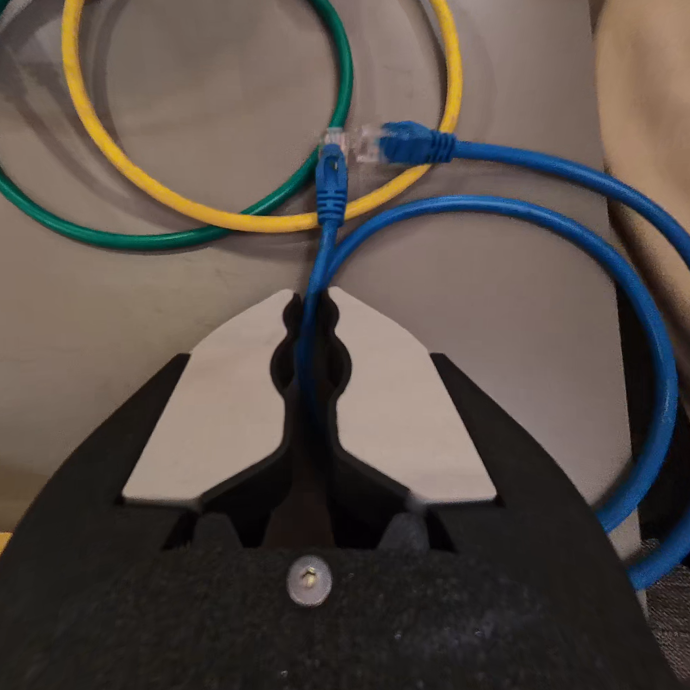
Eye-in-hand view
Depth comparison between the point at (689, 508) and the point at (632, 109): which is farther?
[1] the point at (632, 109) [2] the point at (689, 508)
1

How far from the point at (689, 508) is the point at (479, 50)?
[1] 44.1 centimetres [2] 96.4 centimetres [3] 210.6 centimetres [4] 20.2 centimetres
4

What depth does the camera see the point at (656, 98) at?
[1] 41.0 centimetres [2] 20.8 centimetres [3] 5.3 centimetres [4] 10.5 centimetres
2

how far away is the point at (470, 127) from the camera in this shot
[1] 35.2 centimetres [2] 16.2 centimetres [3] 76.2 centimetres
2

Looking at this photo, what's the depth of the point at (479, 50)?
[1] 24.2 centimetres [2] 8.1 centimetres [3] 11.7 centimetres [4] 16.8 centimetres
4

Depth of the point at (125, 274) from the viewer?
[1] 3.5 centimetres [2] 14.2 centimetres [3] 7.1 centimetres [4] 1.8 centimetres
2

Give me the depth of the point at (591, 216).
[1] 16.0 centimetres [2] 9.5 centimetres [3] 3.4 centimetres [4] 5.7 centimetres
1

